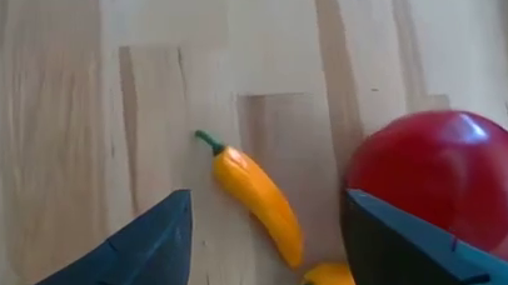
pointing line of jaws within 1 centimeter of the green stem located at column 202, row 135 -> No.
Along the gripper's pointing direction, would the green stem located at column 202, row 135 lie beyond a 4.6 centimeters advance? -> Yes.
In this image, is the red tomato less than 4 centimeters from the tips of the fingers? -> No.
